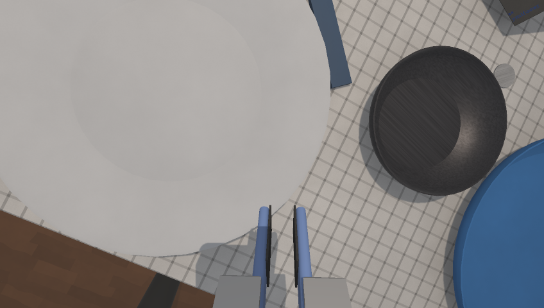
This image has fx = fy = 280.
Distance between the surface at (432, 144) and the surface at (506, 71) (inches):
4.6
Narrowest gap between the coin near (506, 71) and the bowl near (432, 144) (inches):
1.8
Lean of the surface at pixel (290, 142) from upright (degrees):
66
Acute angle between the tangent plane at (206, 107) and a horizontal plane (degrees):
0
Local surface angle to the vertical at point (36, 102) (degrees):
67
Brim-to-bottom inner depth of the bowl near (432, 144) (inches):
1.1
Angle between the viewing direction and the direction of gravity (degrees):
9
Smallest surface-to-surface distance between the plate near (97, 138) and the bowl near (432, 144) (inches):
1.4
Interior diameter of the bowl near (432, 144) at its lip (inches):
5.0
